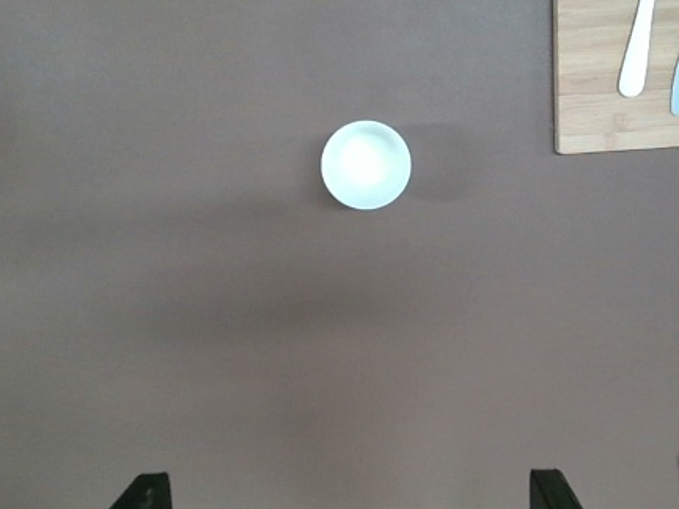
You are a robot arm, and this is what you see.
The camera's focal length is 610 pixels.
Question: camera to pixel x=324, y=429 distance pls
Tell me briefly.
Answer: It's about 676 mm away.

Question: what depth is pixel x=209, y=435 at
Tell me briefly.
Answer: About 694 mm from the camera.

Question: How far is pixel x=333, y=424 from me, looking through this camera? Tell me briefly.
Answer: Approximately 674 mm.

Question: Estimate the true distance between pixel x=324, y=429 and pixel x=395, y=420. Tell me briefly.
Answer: About 79 mm apart.

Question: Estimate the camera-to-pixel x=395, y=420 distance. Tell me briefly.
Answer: The camera is 664 mm from pixel x=395, y=420.

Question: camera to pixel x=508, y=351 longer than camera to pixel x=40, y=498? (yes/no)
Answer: No

